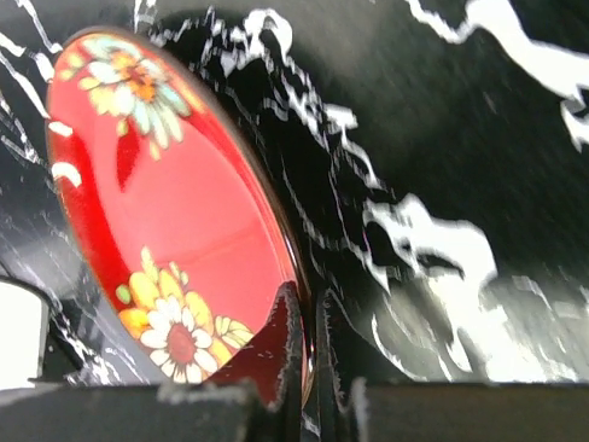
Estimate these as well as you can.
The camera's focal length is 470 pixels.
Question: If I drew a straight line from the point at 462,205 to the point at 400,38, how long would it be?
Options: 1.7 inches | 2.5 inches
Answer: 1.7 inches

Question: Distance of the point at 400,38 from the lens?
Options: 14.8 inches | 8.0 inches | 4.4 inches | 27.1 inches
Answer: 4.4 inches

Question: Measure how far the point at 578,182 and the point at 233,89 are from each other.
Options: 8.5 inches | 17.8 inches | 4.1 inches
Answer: 4.1 inches

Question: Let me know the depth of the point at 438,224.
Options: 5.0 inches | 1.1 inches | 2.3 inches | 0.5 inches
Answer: 5.0 inches

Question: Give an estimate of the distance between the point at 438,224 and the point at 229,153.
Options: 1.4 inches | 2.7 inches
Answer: 2.7 inches

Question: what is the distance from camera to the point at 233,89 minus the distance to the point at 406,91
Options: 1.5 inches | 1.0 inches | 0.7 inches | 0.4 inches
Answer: 1.5 inches

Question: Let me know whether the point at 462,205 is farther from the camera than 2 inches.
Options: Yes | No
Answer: Yes

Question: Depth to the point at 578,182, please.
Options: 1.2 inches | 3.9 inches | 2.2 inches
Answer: 3.9 inches

